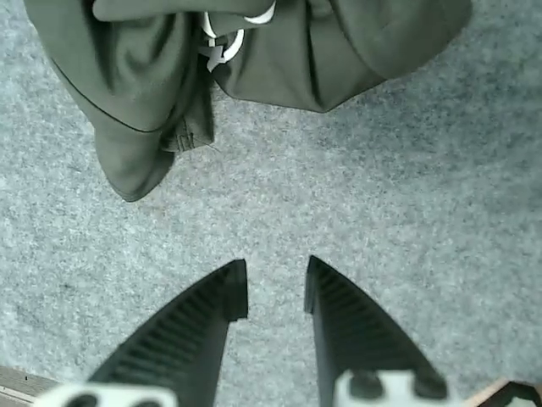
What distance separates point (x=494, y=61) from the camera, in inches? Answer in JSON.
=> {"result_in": 6.9}
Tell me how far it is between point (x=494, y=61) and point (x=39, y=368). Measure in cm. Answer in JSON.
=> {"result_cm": 32.3}
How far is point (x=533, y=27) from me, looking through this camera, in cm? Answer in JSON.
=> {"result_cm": 17.0}
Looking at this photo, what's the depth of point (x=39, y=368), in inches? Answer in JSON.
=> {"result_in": 10.3}
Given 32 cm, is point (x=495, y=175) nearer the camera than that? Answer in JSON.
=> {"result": true}
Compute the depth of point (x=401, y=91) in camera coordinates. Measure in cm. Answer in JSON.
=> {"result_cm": 18.9}
